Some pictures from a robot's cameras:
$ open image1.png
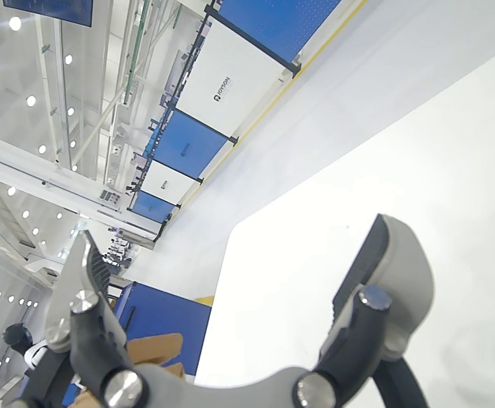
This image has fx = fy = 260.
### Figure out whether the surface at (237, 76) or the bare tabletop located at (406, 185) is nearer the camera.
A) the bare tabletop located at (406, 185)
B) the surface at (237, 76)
A)

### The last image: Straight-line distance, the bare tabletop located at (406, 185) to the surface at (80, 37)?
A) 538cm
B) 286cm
A)

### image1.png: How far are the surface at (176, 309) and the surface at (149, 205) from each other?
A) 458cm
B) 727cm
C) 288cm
A)

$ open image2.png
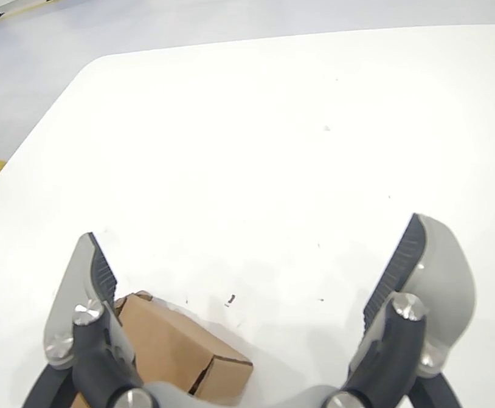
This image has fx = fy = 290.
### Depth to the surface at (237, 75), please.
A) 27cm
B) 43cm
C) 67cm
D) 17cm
B)

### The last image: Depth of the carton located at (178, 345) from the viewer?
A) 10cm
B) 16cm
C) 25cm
B)

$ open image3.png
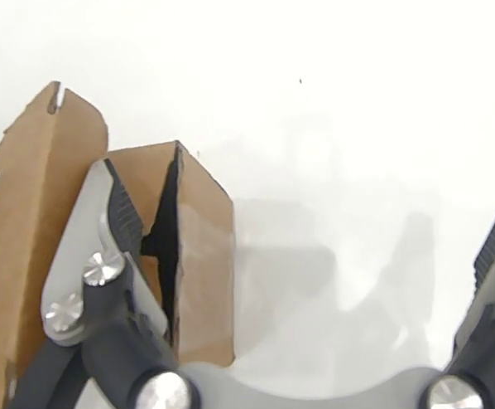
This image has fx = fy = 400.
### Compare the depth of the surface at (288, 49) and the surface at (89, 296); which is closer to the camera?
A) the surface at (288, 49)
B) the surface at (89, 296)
B)

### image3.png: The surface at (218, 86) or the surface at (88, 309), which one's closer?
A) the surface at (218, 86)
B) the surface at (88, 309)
B)

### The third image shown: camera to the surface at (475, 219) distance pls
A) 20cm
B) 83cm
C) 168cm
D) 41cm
A)

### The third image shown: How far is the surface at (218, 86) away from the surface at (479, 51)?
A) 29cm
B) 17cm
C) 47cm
B)

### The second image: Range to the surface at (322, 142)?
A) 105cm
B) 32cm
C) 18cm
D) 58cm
B)

